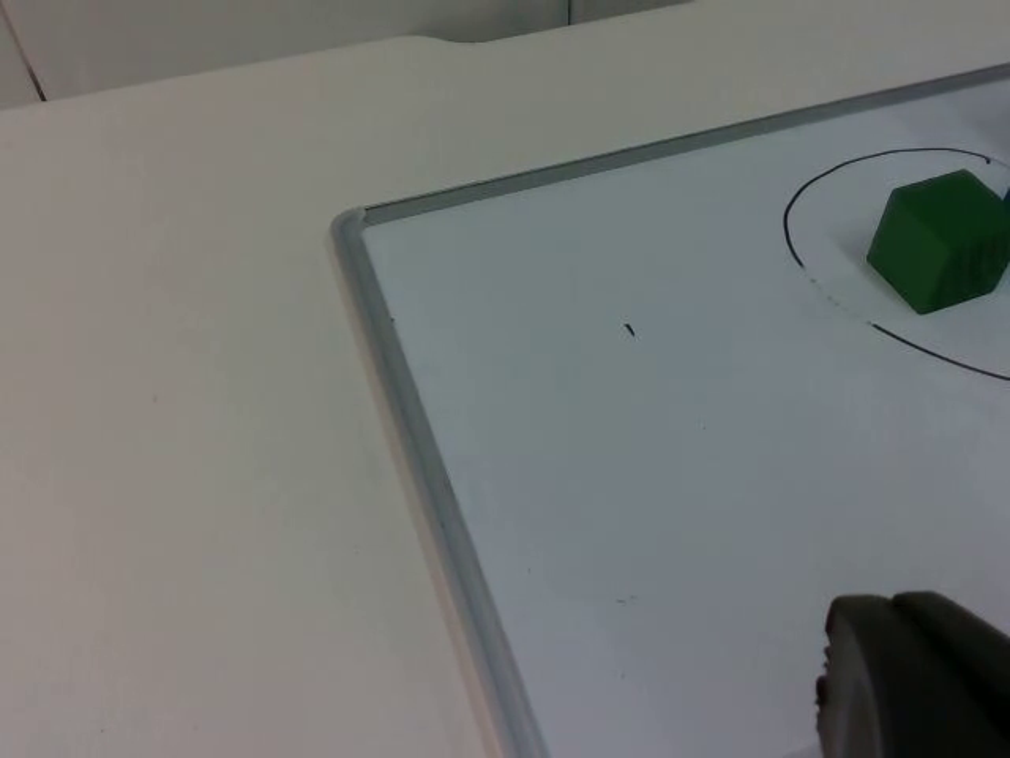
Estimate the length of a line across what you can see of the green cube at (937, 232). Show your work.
Physical size ≈ 6.7 cm
Edges: (921, 182), (960, 302)
Size in the image = √((960 - 921)² + (302 - 182)²) = 126 px
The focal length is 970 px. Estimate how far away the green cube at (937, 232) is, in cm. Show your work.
Distance = focal length · physical size / size in the image = 970 · 6.7 / 126 = 51.6 cm
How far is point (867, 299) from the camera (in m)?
0.531
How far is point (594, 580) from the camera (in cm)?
42.0
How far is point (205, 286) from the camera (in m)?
0.551
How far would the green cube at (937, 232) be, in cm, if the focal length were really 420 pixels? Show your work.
Distance = focal length · physical size / size in the image = 420 · 6.7 / 126 = 22.3 cm
